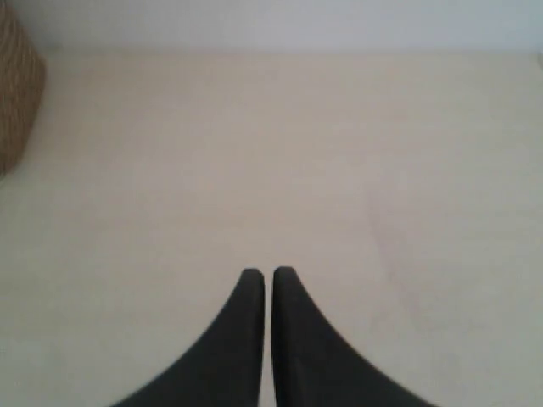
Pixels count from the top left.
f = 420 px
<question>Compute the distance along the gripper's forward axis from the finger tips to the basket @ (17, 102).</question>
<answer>The gripper's remaining advance to be level with the basket @ (17, 102) is 281 mm.</answer>
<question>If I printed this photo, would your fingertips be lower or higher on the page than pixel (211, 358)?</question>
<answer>In the photo, the fingertips appear higher than pixel (211, 358).</answer>
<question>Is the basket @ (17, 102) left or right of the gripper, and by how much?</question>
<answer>The sideways correction needed to align the end effector with the basket @ (17, 102) is 222 mm to the left.</answer>
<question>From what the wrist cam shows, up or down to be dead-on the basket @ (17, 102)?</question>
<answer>To be aimed dead at the basket @ (17, 102), I should move in my camera view up.</answer>
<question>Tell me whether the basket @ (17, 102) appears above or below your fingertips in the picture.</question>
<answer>In the picture, the basket @ (17, 102) is above the fingertips.</answer>
